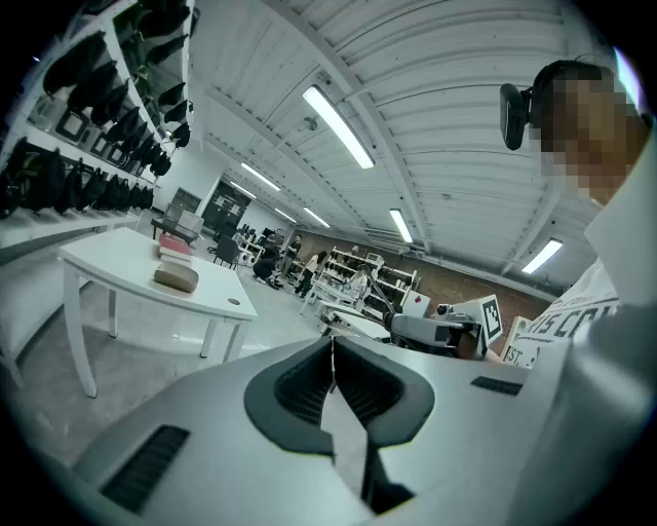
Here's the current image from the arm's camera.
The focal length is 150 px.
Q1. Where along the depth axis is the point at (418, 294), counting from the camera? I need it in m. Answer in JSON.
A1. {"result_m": 3.317}

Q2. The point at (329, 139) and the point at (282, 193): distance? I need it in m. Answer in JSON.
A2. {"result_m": 2.569}

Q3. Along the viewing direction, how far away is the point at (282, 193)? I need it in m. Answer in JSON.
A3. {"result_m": 4.236}

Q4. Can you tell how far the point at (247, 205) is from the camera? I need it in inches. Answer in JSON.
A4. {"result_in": 172.8}

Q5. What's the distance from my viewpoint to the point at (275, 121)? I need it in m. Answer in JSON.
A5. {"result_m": 2.014}

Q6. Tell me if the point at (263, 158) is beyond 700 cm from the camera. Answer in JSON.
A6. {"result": false}

